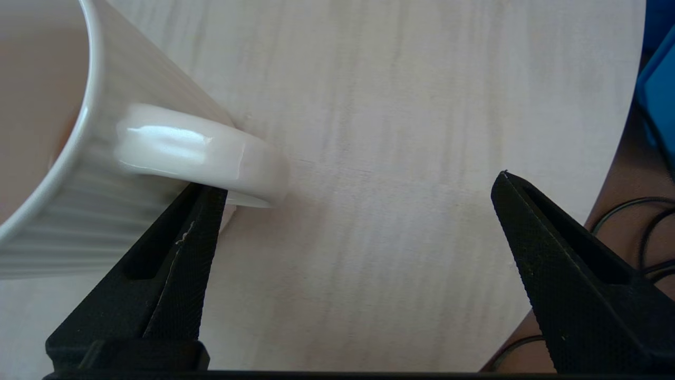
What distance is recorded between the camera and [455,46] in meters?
0.163

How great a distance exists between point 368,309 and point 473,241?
55 millimetres

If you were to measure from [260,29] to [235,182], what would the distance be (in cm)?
11.6

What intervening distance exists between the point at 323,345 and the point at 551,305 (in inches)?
3.87

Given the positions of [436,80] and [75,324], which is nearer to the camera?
[75,324]

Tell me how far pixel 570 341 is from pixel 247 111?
15.4 cm

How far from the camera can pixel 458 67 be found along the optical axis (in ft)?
0.530

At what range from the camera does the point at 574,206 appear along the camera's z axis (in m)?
0.145

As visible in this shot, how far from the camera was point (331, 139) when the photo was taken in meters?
0.163

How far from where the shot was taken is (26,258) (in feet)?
0.271

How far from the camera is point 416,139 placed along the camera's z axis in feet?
0.521

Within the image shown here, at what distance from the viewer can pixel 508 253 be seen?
14.6cm

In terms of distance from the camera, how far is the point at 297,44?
17.0 centimetres

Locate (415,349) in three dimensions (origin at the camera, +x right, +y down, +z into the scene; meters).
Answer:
(0.033, 0.068, 0.144)

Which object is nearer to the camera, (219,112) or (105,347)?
(105,347)

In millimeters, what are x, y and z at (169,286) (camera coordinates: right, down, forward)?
(-35, 20, 70)

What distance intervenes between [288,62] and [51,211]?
0.124 metres

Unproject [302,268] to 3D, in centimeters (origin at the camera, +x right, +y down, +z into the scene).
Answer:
(-1.6, 3.6, 15.6)

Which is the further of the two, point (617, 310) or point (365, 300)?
point (365, 300)

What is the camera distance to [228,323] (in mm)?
156

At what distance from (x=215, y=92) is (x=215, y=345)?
0.122 meters
